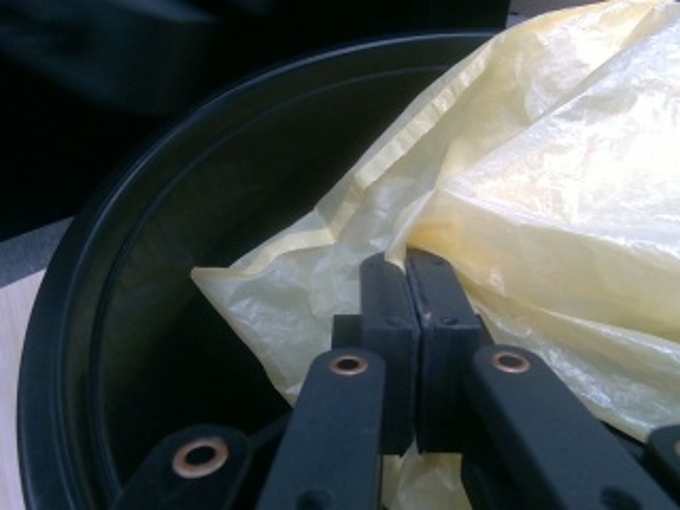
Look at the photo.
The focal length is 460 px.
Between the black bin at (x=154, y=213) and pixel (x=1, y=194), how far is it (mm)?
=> approx. 1234 mm
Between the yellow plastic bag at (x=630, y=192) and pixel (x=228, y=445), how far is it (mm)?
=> approx. 121 mm
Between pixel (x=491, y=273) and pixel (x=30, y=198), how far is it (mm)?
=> approx. 1341 mm
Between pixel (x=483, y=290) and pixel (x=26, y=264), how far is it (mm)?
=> approx. 1495 mm
